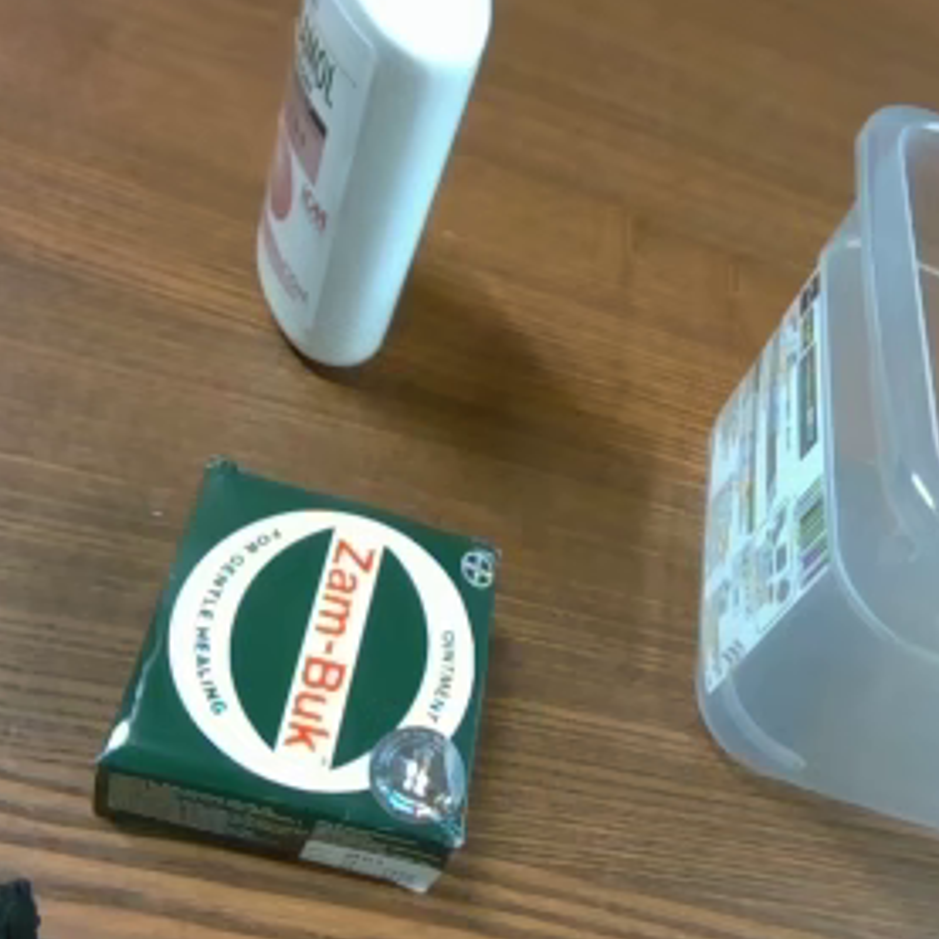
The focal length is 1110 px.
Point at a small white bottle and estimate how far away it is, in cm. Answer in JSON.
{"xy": [367, 191], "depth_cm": 22.6}
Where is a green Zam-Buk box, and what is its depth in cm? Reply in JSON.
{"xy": [293, 740], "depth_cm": 18.8}
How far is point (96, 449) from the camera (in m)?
0.233
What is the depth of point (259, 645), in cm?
19.4
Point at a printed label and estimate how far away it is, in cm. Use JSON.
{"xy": [330, 72], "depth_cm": 20.9}
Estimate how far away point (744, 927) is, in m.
0.229
